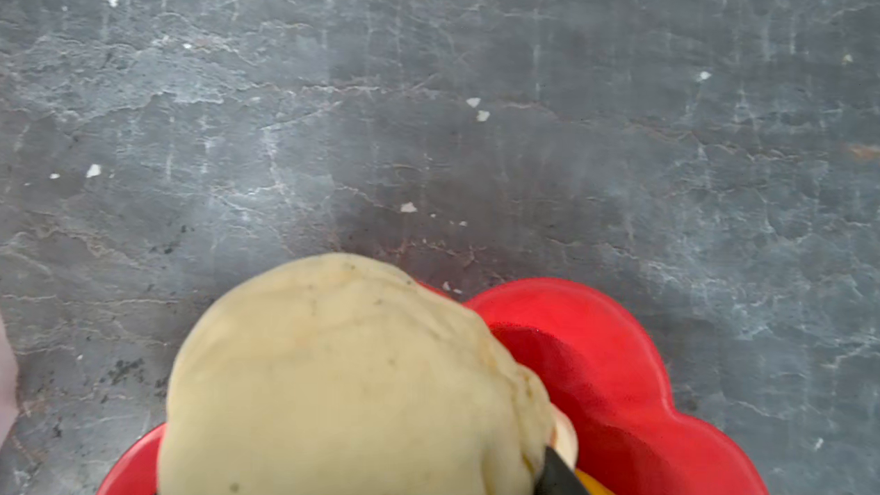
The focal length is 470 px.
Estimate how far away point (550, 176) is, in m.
0.215
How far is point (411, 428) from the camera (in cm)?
7.3
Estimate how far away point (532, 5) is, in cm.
21.3
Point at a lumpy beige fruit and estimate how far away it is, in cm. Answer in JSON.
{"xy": [358, 432], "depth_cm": 7.1}
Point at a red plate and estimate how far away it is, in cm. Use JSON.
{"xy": [687, 478], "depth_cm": 18.2}
